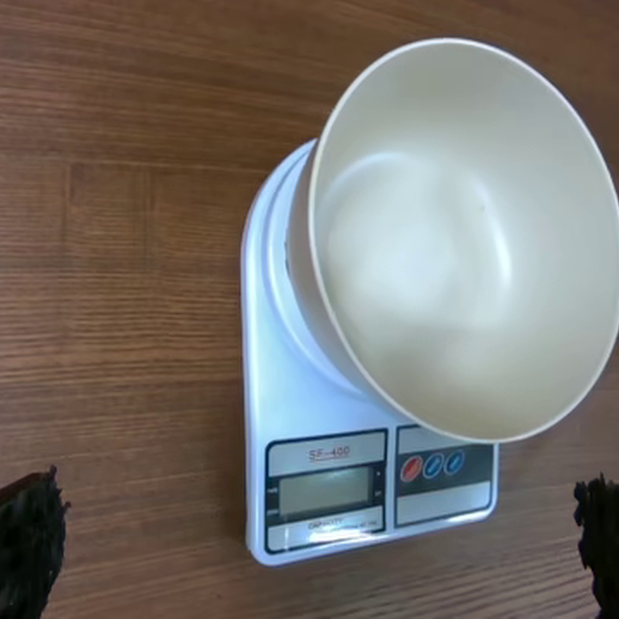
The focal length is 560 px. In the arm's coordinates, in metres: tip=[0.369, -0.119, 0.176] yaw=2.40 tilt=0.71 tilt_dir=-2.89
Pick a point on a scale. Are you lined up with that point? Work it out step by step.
Scale: at (367, 490)
Spot straight below the gripper: (163, 423)
Gap right in the image ≈ 0.101 m
Gap up in the image ≈ -0.036 m
Image right, in the arm's axes = (cos(yaw), sin(yaw)) = (cos(2.40), sin(2.40)) = (-0.737, 0.675)
Image up, in the arm's axes = (-sin(yaw), cos(yaw)) = (-0.675, -0.737)
Move = gap right · image right + gap up · image up = 0.101 · (-0.737, 0.675) + (-0.036) · (-0.675, -0.737) = (-0.050, 0.095) m
New position = tip + move = (0.369, -0.119) + (-0.050, 0.095) = (0.319, -0.024) m
Length of the move = √((-0.050)² + 0.095²) = 0.107 m
Lined up (within 0.02 m)? 0.107 ≥ 0.02, so no
